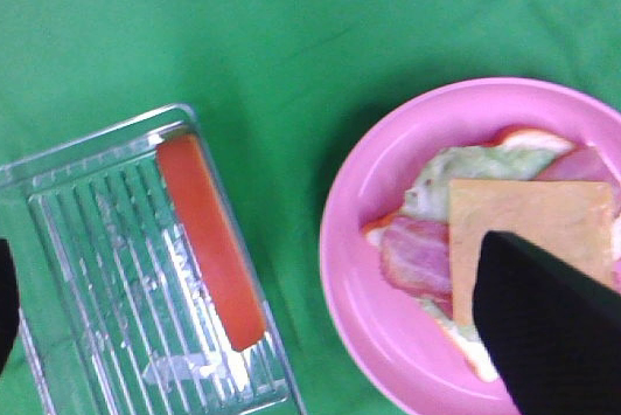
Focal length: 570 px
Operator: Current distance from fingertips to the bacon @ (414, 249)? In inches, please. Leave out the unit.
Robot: 9.1
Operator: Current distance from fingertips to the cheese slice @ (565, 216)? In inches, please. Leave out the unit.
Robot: 10.7
